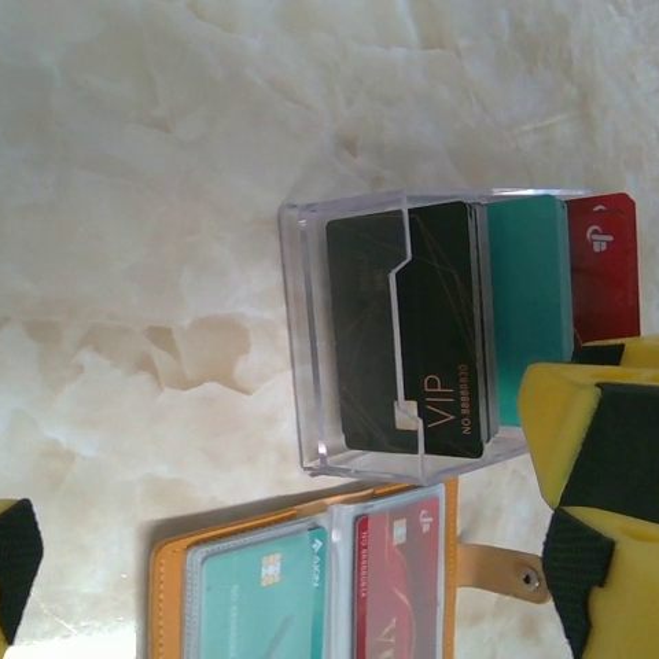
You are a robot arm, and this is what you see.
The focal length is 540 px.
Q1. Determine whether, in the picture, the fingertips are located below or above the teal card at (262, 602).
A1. Above.

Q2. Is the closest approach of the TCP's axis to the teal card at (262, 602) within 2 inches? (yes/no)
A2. No.

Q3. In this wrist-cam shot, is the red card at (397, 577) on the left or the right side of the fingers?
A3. Right.

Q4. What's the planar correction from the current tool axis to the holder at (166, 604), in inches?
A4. 1.6 inches to the left, 3.2 inches down.

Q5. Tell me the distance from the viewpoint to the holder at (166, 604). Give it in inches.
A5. 6.7 inches.

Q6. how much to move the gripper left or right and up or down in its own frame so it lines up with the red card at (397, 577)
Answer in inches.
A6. 1.8 inches to the right, 4.9 inches down.

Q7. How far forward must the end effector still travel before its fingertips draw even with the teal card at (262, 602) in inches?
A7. 2.3 inches.

